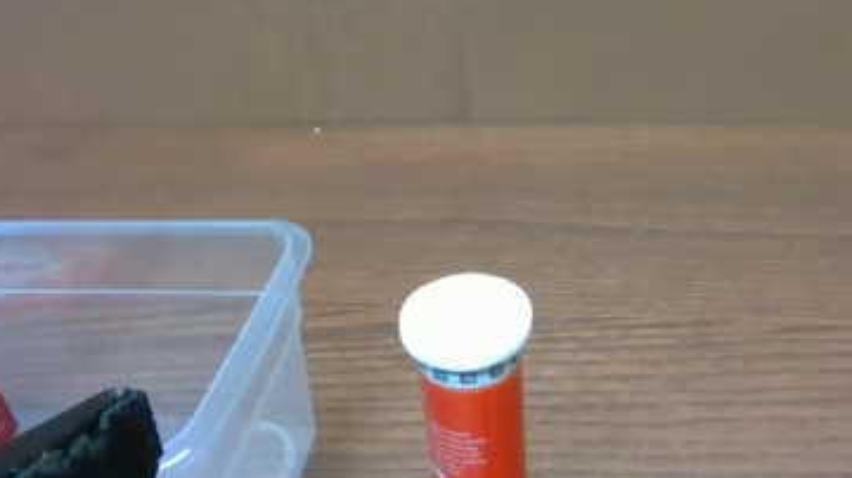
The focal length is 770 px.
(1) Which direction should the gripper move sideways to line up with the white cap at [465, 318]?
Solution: left
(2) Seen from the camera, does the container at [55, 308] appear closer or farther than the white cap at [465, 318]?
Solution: farther
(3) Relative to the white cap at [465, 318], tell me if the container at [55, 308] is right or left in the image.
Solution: left
